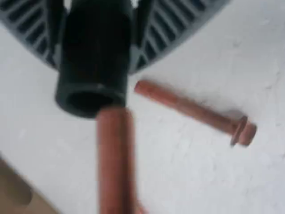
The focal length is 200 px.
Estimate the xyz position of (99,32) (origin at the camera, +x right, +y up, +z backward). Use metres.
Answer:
(-0.019, 0.029, -0.078)

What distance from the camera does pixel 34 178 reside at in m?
0.200

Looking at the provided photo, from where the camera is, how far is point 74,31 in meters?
0.080

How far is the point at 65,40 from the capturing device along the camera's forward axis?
0.080 m

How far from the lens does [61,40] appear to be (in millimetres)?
81

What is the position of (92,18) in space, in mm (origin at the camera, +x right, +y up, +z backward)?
(-21, 35, -79)

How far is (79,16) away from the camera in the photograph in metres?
0.080

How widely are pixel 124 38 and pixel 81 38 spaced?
17 millimetres

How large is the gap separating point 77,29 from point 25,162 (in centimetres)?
18.5

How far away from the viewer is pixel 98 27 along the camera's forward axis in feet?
0.258

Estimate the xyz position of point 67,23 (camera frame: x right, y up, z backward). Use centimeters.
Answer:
(-3.2, 3.4, -8.1)

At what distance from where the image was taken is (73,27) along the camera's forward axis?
0.080 metres

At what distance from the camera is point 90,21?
79mm

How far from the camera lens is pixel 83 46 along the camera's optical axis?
0.077 m
